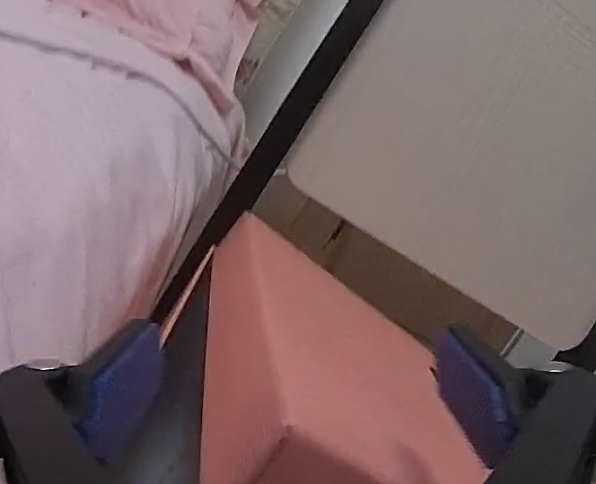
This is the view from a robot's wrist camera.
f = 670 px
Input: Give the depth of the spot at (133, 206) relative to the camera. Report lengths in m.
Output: 0.322 meters.
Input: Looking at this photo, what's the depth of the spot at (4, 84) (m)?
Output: 0.272 meters.
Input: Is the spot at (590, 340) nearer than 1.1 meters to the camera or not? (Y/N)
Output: Y.
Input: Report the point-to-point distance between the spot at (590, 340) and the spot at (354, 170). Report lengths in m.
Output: 0.250 meters.
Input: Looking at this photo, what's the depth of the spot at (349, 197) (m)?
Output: 0.495 meters.
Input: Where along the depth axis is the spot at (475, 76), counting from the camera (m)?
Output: 0.488 meters.
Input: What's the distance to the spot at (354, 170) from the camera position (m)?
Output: 0.491 meters.
